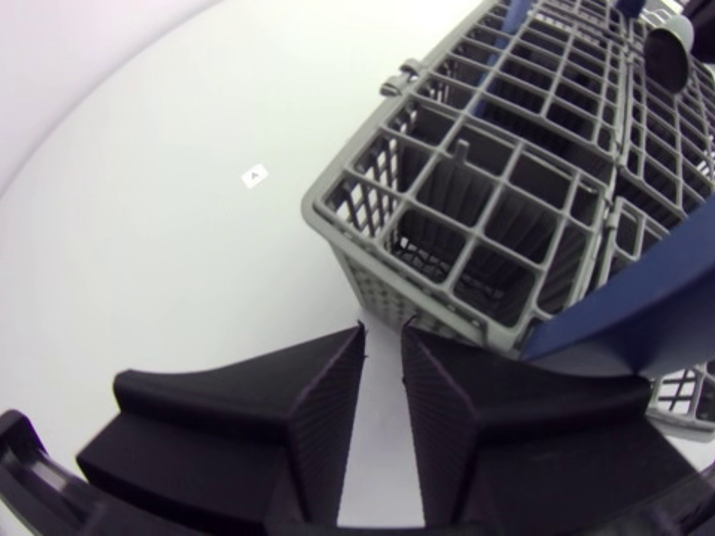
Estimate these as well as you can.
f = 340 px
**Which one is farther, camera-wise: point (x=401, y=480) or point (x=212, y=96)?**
Point (x=212, y=96)

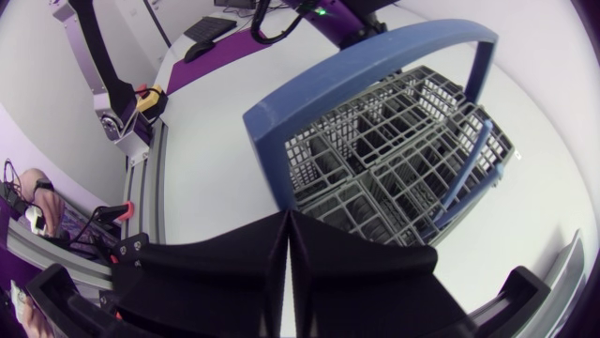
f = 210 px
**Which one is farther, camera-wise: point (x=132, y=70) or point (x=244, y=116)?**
Point (x=132, y=70)

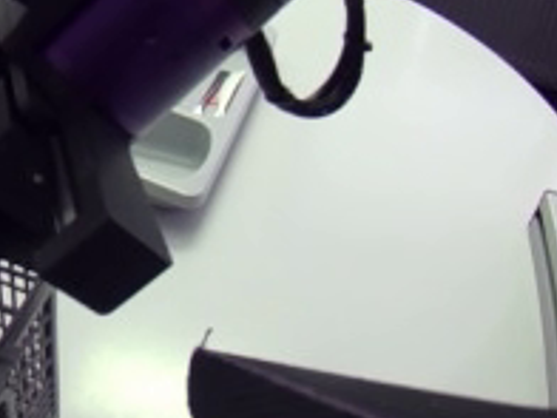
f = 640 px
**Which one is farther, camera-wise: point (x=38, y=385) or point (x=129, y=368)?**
Point (x=129, y=368)

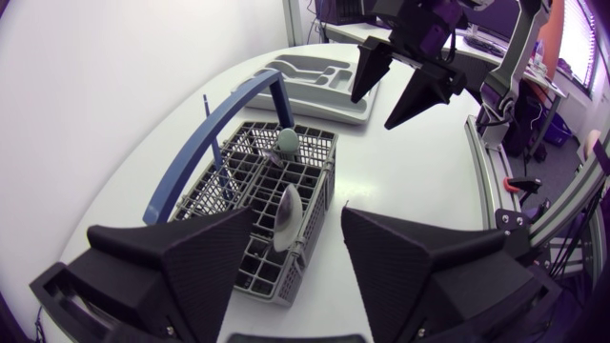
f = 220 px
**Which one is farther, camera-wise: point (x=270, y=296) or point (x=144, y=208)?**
Point (x=144, y=208)

